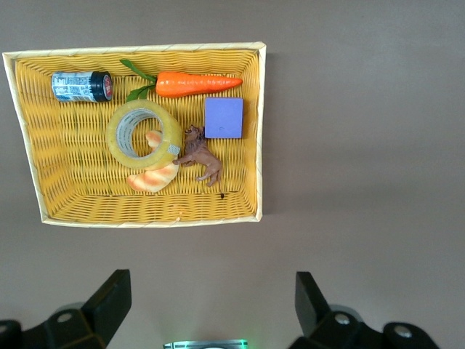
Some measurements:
Is the pixel column number of the tape higher than that of the image's centre column?
Answer: no
If the wrist camera were aimed at the purple block at (x=223, y=112), which way should it pan to aim at the tape, right or left?
Answer: left
